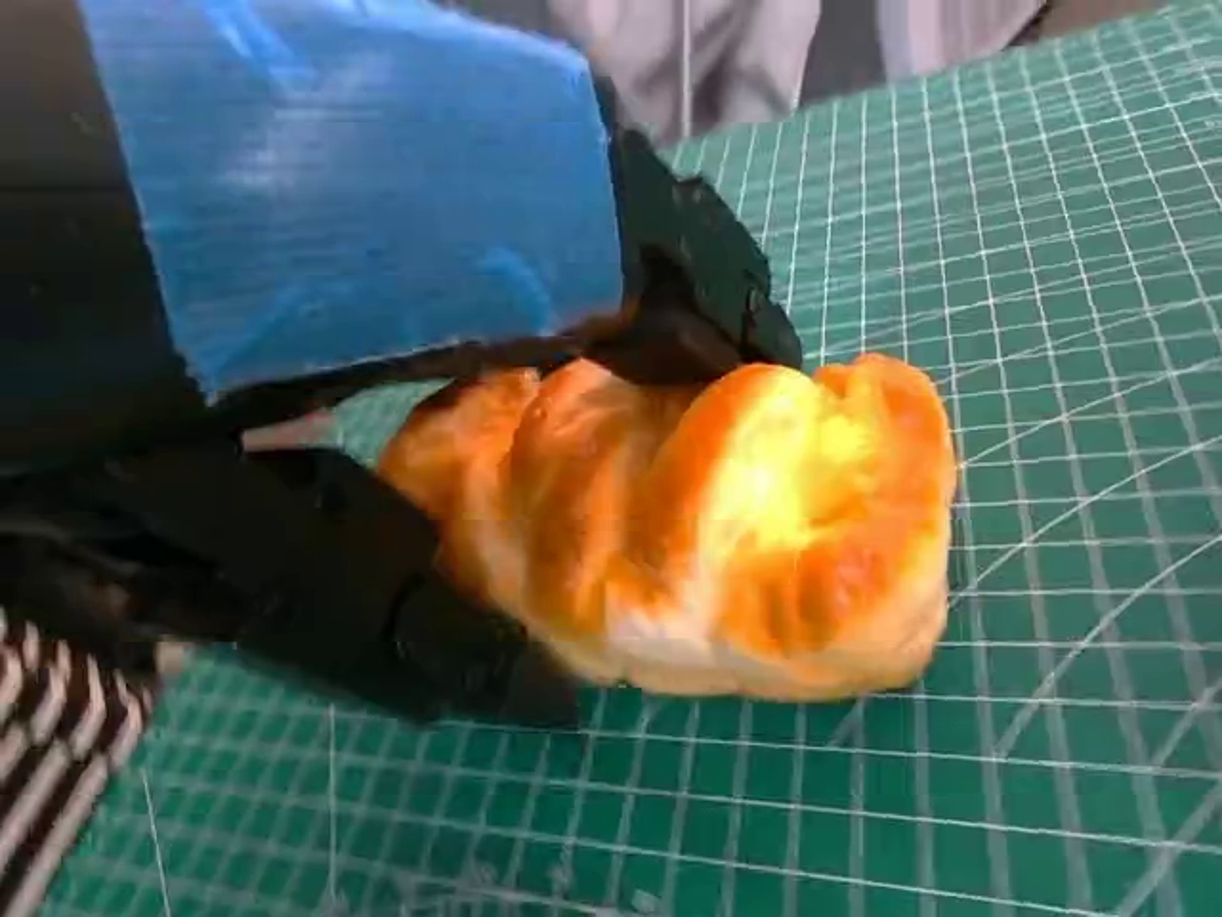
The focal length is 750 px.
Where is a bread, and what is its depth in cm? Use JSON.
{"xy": [732, 535], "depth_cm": 11.2}
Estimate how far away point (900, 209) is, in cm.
21.3
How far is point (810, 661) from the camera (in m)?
0.111
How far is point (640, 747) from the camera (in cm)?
13.8
